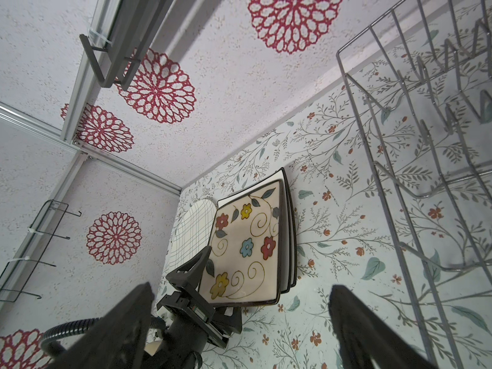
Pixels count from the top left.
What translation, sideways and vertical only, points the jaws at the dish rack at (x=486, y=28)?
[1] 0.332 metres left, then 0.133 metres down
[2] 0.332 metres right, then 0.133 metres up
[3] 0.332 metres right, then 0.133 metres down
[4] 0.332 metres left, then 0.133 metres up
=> [2] 0.332 metres right, then 0.133 metres up
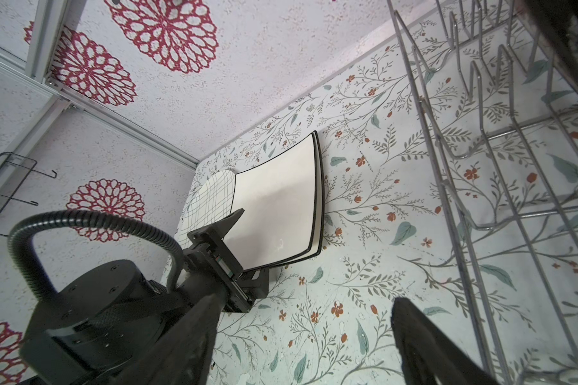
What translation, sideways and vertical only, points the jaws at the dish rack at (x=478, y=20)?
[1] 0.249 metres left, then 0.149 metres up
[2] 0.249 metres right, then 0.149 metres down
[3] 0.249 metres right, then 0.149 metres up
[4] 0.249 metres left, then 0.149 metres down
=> [3] 0.249 metres right, then 0.149 metres up
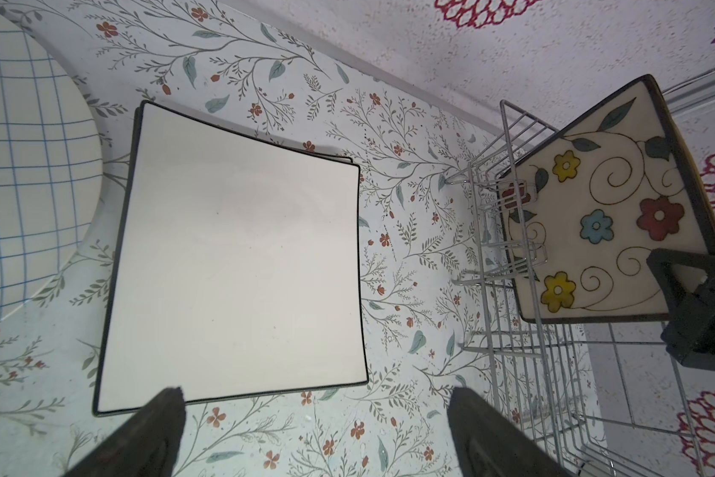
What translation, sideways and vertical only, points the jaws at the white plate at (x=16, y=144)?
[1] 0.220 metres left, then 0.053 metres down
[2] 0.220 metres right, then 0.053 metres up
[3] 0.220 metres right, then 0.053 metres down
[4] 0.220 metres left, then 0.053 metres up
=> [4] 0.220 metres left, then 0.053 metres up
